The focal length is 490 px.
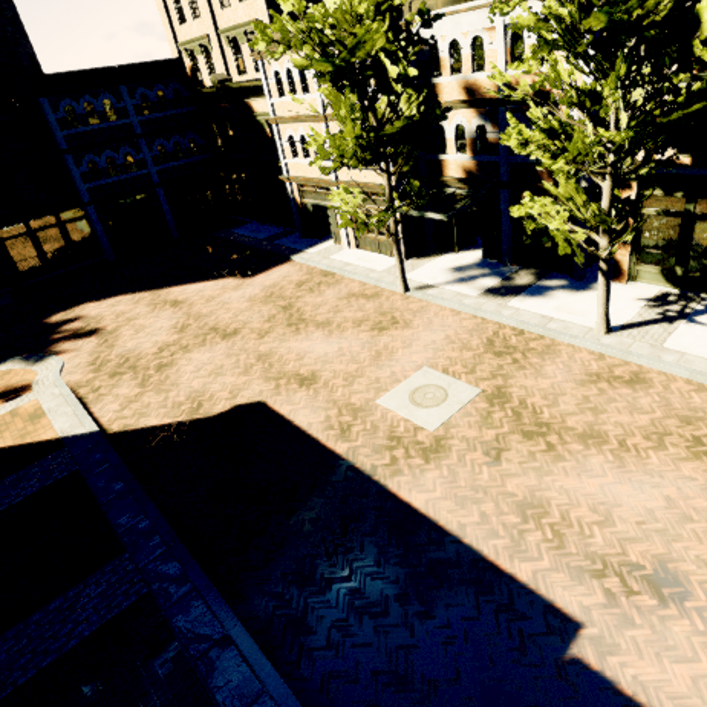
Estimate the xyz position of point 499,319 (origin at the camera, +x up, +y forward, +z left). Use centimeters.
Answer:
(117, 1587, -486)

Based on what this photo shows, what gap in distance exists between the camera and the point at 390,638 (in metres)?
8.14

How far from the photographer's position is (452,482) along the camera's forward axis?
34.8 ft

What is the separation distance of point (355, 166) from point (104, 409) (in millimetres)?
10899

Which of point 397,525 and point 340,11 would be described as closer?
point 397,525

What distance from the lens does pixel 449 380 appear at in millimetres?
13691

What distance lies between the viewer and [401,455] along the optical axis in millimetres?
11577

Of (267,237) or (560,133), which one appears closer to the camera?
(560,133)

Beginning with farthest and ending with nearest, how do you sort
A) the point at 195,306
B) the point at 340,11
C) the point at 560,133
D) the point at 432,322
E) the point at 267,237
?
the point at 267,237, the point at 195,306, the point at 432,322, the point at 340,11, the point at 560,133

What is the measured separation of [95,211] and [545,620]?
29791 mm

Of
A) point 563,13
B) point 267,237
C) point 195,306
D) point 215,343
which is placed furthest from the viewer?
point 267,237

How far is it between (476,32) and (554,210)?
7342 mm

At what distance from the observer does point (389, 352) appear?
50.9ft

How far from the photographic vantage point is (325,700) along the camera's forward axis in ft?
25.0

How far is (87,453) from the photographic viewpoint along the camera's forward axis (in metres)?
13.6

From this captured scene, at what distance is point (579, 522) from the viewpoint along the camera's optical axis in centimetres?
920

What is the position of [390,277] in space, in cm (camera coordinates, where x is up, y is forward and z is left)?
(320, 2017, -161)

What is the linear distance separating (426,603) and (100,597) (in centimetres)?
609

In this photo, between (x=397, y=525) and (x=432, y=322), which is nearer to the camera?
(x=397, y=525)

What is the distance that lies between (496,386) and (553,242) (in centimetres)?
746

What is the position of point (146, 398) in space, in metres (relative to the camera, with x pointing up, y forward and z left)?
(-1.35, 15.74, 6.40)

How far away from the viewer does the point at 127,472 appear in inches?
498

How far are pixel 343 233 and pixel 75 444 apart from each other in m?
14.6
